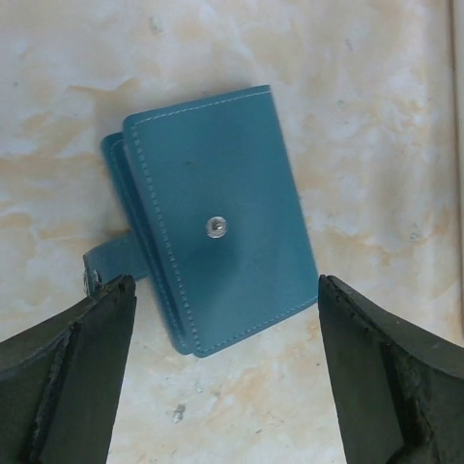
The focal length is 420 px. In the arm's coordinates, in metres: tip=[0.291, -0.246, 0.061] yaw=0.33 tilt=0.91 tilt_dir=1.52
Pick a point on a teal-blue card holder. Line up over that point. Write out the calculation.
Teal-blue card holder: pixel (217, 241)
Going straight down, the gripper lands at: (196, 275)
Offset right in the picture ~ 0.009 m
Offset up in the picture ~ 0.014 m
Picture right, in the arm's axes = (cos(yaw), sin(yaw)) = (cos(0.33), sin(0.33)) = (0.946, 0.324)
Picture up, in the arm's axes = (-sin(yaw), cos(yaw)) = (-0.324, 0.946)
Move = offset right * picture right + offset up * picture up = 0.009 * (0.946, 0.324) + 0.014 * (-0.324, 0.946) = (0.004, 0.016) m
New position = tip + move = (0.291, -0.246) + (0.004, 0.016) = (0.295, -0.230) m
Distance to move = sqrt(0.004**2 + 0.016**2) = 0.016 m
Lined up before moving (within 0.02 m)? 0.016 < 0.02, so yes
